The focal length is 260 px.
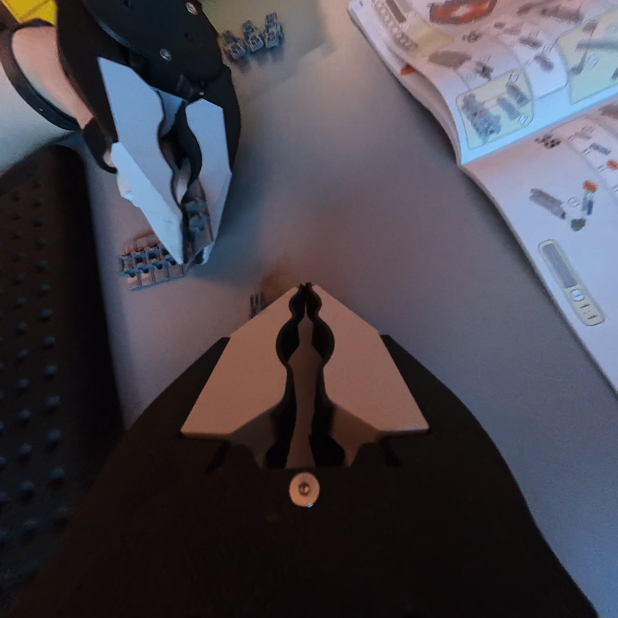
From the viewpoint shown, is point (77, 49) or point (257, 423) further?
point (77, 49)

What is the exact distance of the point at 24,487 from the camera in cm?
15.6

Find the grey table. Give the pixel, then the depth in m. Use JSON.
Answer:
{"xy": [351, 200], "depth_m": 0.177}

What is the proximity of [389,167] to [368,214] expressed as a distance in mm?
37

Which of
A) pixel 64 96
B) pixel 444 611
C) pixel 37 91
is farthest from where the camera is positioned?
pixel 37 91

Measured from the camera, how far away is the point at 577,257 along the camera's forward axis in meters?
0.14

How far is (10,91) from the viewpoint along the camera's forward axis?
0.691ft

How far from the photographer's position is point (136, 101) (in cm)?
13.6

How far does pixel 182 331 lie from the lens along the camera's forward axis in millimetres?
184

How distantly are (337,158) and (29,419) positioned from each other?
10.68 inches

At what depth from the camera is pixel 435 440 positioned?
2.46 inches

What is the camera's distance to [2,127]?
235 mm

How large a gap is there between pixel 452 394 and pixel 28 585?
240 mm

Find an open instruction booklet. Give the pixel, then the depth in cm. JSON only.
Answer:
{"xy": [501, 100], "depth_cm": 15.0}

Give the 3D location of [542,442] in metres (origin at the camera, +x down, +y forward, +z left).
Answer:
(0.064, 0.124, -0.112)

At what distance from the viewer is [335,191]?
7.17 inches

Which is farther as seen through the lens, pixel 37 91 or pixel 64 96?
pixel 37 91

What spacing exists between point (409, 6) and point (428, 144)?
129 mm

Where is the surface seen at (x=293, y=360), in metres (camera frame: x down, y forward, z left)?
(0.032, 0.162, 0.010)
